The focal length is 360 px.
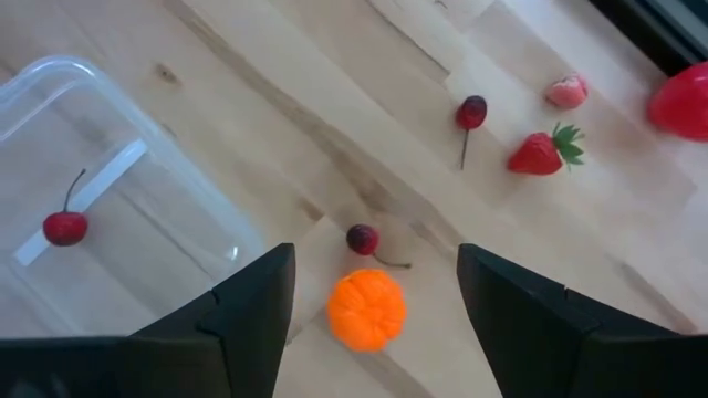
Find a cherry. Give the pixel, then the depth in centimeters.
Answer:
[362, 238], 24.4 centimeters

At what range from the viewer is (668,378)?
0.149 feet

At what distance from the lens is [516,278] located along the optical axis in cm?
8.1

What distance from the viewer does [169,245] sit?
25.2 cm

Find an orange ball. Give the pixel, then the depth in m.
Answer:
(367, 310), 0.224 m

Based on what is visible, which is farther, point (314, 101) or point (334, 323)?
point (314, 101)

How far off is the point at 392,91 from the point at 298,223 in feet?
0.398

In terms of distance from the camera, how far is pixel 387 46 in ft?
0.900

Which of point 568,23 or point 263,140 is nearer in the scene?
point 263,140

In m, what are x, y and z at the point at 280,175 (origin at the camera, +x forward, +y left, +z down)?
(0.262, 0.052, -0.017)

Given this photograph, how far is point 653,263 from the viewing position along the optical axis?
27.9cm

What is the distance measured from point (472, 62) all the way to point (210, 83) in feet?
0.651

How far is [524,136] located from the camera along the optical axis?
0.278 m

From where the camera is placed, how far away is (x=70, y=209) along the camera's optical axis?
24.7cm

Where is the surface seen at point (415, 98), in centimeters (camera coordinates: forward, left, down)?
(27.3, -4.7, -7.5)

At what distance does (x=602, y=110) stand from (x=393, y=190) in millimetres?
181

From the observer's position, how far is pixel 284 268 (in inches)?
3.52

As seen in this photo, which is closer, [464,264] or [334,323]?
[464,264]

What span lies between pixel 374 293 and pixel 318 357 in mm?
71
